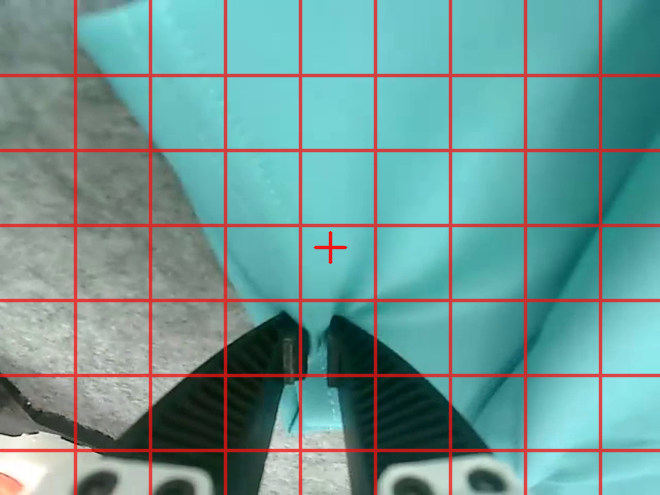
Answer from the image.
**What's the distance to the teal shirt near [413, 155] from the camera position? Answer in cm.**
8.1

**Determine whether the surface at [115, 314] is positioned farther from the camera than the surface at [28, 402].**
nope

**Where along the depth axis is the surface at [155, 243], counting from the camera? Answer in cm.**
10.7

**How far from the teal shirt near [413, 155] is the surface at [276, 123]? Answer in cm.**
2.4

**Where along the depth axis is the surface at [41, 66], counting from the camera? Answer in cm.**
8.0

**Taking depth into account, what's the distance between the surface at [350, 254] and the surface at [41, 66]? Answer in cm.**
6.6

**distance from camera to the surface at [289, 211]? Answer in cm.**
9.2

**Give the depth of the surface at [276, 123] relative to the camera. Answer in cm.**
7.9

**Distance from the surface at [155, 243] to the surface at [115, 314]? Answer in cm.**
3.8

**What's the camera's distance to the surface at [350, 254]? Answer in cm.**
9.8

